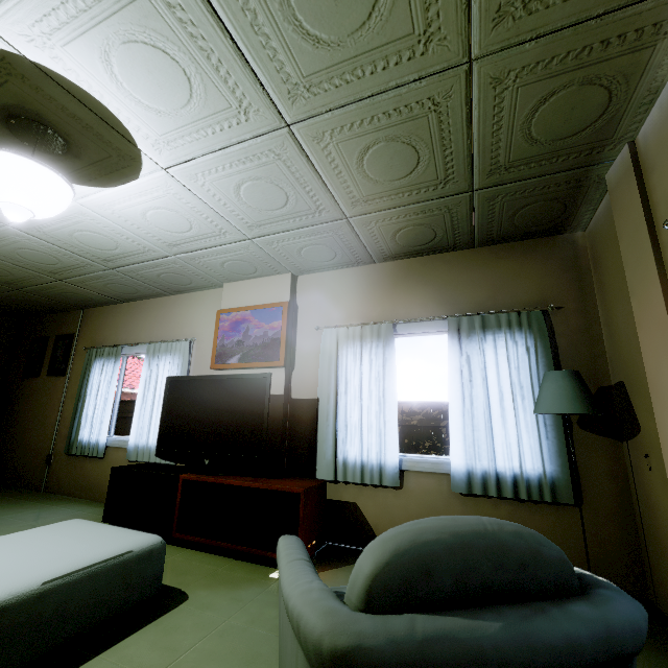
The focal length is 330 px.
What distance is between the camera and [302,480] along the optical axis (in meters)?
2.95

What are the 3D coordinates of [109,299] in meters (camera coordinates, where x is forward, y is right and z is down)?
(5.03, -3.39, -0.53)

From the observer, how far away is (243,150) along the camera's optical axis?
7.11 feet

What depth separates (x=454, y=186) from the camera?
2441 millimetres

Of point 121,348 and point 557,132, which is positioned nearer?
point 557,132

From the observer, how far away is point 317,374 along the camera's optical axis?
3.63 m

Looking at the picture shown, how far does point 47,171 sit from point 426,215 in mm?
2575

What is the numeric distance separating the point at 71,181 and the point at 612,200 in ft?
12.6

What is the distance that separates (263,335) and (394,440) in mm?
1825

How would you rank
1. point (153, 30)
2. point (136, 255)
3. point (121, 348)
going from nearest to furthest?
1. point (153, 30)
2. point (136, 255)
3. point (121, 348)

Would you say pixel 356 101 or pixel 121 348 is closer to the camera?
pixel 356 101

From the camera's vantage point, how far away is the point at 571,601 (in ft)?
2.40

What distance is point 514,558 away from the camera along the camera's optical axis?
783 mm

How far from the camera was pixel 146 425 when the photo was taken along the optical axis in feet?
14.3

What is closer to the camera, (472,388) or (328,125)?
(328,125)

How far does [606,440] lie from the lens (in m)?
2.56

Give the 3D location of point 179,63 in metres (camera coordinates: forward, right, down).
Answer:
(1.64, -0.76, -1.33)

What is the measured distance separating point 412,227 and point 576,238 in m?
1.46

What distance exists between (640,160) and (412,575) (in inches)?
101

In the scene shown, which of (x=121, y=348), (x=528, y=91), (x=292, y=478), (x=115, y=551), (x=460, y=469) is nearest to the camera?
(x=528, y=91)

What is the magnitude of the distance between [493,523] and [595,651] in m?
0.26

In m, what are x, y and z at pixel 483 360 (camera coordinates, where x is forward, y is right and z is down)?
(2.96, 1.33, 0.24)

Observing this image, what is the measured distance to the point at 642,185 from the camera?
1.94 metres
